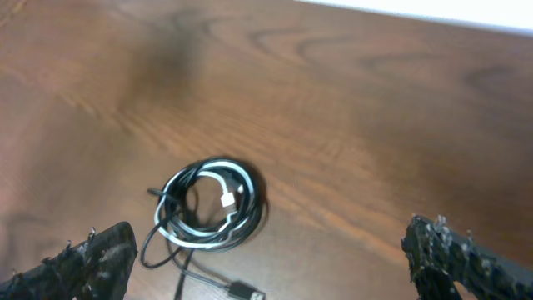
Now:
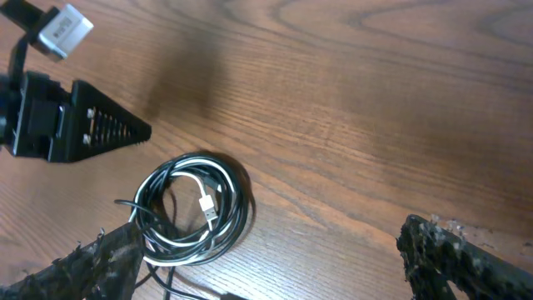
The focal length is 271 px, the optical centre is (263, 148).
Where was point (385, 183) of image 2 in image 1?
[382, 198]
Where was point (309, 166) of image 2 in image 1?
[319, 178]
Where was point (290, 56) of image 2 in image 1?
[310, 86]
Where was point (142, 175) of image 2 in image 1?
[171, 172]
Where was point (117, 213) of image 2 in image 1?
[144, 203]
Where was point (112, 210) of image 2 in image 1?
[140, 200]
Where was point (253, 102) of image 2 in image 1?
[275, 120]
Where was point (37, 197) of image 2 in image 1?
[71, 183]
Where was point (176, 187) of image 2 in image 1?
[200, 185]
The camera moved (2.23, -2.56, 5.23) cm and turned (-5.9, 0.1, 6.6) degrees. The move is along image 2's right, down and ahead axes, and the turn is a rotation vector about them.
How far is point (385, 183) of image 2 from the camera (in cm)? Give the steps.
Match in image 1: (382, 198)
Lens distortion: small
Without the rotation = (382, 198) rotated by (5.9, -0.1, -6.6) degrees = (383, 156)
Disparity in y = 156 - 183 = -27 px
Pixels from centre = 156 - 148 = 8 px
Depth = (focal length · move down - pixels from centre · move ahead) / disparity = (271 · (-2.56) - 8 · 5.23) / (-27) = (-693.76 - 41.84) / (-27) = -735.6 / (-27) = 27.2 cm
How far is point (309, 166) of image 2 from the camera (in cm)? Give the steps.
Match in image 1: (319, 178)
Lens distortion: small
Without the rotation = (319, 178) rotated by (5.9, -0.1, -6.6) degrees = (320, 143)
Disparity in y = 143 - 166 = -23 px
Pixels from centre = 143 - 148 = -5 px
Depth = (focal length · move down - pixels from centre · move ahead) / disparity = (271 · (-2.56) - (-5) · 5.23) / (-23) = (-693.76 - (-26.15)) / (-23) = -667.61 / (-23) = 29.0 cm
